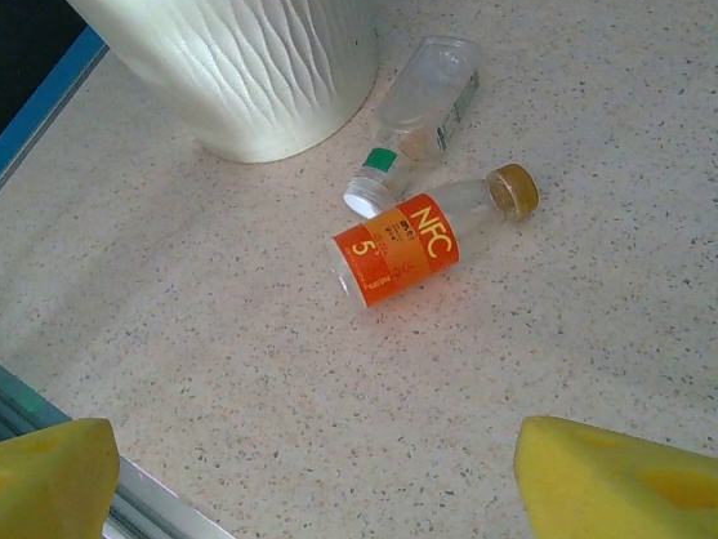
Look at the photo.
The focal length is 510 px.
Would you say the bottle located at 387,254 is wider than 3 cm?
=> yes
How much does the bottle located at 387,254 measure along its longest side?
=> approx. 15.6 cm
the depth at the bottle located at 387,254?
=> approx. 34.7 cm
